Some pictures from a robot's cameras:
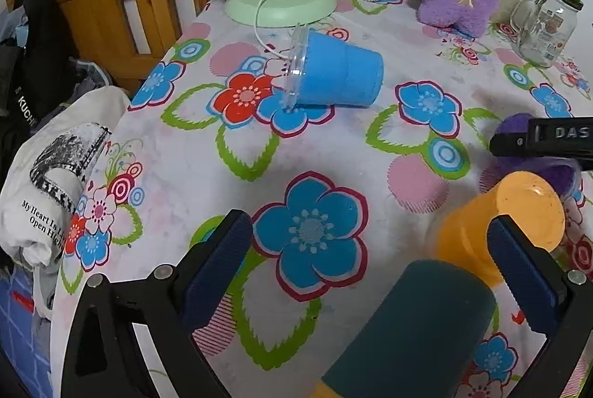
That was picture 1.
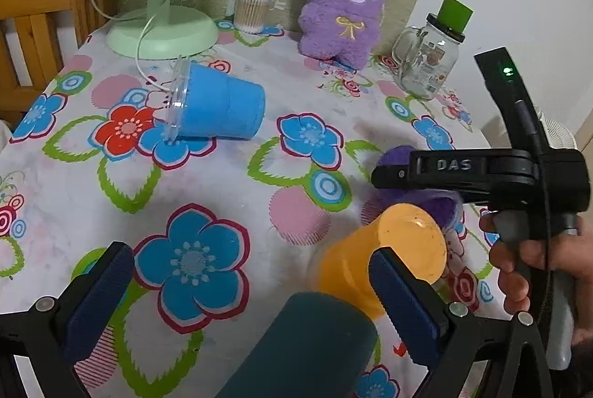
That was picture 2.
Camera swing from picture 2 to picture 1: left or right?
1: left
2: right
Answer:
1
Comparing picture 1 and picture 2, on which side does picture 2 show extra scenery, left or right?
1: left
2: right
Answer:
2
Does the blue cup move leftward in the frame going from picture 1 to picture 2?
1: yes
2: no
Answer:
1
